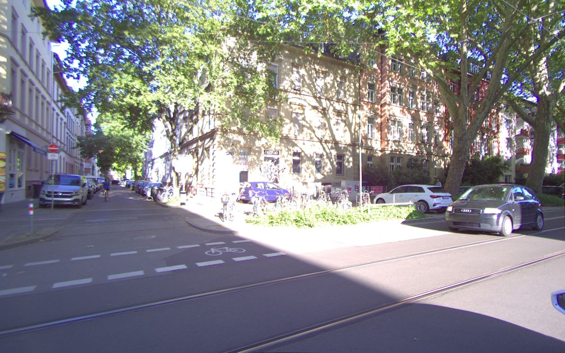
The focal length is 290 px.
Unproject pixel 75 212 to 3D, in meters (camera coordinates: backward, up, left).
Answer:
(-13.78, -1.55, 9.97)

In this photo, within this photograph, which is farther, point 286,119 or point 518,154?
point 518,154

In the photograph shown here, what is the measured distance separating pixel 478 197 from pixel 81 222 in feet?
45.4

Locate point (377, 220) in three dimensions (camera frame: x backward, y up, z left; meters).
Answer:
(-11.22, -1.57, -3.60)

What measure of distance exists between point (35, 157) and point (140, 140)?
19533 mm

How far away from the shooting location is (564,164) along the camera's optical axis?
51.1 metres

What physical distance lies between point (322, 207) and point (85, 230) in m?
8.44

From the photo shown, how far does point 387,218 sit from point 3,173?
68.8ft

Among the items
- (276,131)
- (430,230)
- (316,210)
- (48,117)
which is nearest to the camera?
(430,230)

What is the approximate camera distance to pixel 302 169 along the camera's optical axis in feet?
82.7

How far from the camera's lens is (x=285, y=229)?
9782 mm

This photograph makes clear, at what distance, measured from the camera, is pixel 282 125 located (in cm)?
2076

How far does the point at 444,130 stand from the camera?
36310 mm

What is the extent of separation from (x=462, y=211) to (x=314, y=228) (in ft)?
15.3

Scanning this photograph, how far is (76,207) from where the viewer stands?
16740 millimetres

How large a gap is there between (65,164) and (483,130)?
5812 centimetres

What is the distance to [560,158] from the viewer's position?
56.9 m

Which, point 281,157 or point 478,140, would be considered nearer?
point 281,157

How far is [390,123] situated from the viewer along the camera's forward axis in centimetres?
3463

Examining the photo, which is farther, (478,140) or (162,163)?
(162,163)

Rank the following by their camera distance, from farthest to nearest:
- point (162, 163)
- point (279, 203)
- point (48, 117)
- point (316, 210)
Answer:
point (162, 163)
point (48, 117)
point (279, 203)
point (316, 210)

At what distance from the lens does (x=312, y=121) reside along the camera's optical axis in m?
25.8

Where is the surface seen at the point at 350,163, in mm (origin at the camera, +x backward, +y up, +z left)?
(-28111, 1416, -6407)
